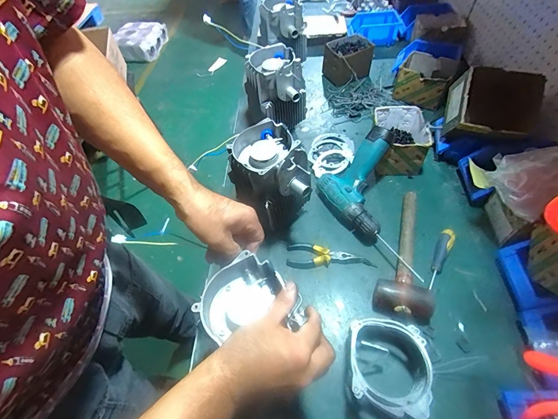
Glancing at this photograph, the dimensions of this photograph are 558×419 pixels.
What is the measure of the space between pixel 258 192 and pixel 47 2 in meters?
0.365

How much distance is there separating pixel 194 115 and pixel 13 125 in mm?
2275

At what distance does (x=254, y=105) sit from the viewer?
777 millimetres

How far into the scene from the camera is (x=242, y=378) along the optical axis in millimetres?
286

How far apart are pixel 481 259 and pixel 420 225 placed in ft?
0.428

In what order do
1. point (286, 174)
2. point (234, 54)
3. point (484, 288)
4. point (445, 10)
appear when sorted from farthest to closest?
point (234, 54) → point (445, 10) → point (484, 288) → point (286, 174)

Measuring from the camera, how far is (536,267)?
0.514m

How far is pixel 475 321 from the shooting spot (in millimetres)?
528

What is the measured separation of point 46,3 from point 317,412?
61.7cm

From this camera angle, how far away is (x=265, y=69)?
0.730m

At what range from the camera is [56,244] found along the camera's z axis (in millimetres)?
233

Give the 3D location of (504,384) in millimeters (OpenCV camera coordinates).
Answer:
(355, 275, 467)

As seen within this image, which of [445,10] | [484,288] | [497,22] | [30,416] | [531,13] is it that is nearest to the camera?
[30,416]

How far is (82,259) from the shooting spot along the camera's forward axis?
0.941 ft

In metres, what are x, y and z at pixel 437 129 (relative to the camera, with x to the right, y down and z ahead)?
(0.415, -0.210, 0.776)

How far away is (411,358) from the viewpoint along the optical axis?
0.501m

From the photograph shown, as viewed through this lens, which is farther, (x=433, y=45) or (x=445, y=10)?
(x=445, y=10)

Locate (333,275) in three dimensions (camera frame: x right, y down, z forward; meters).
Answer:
(0.112, 0.136, 0.607)

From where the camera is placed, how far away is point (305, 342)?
0.999ft

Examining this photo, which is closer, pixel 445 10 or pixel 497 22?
pixel 497 22

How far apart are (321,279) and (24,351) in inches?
18.69

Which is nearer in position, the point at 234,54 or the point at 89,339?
the point at 89,339

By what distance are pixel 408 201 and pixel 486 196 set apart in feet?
0.519
